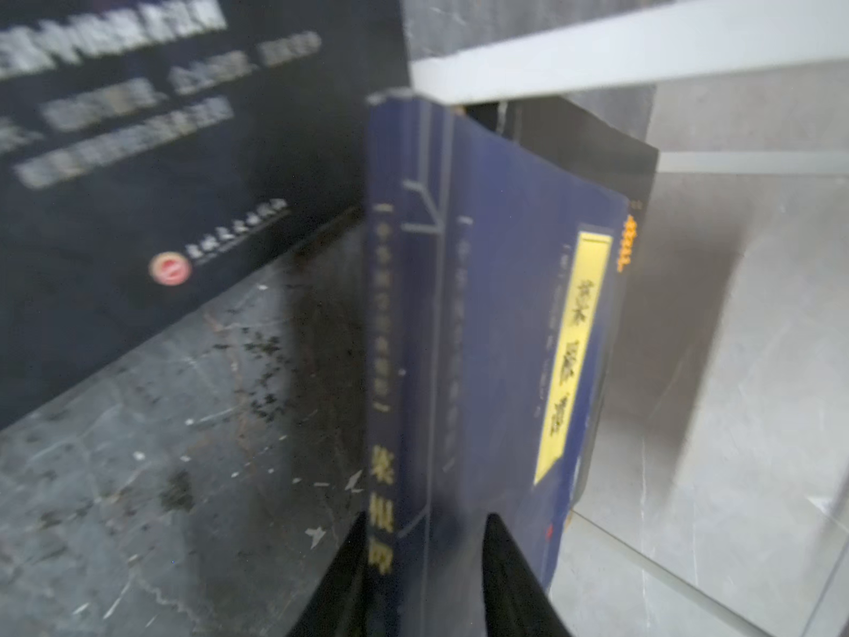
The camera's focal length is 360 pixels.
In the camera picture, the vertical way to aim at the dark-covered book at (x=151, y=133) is up.
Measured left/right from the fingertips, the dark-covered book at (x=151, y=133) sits forty-nine millimetres to the left.
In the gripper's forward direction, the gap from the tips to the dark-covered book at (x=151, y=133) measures twelve millimetres.
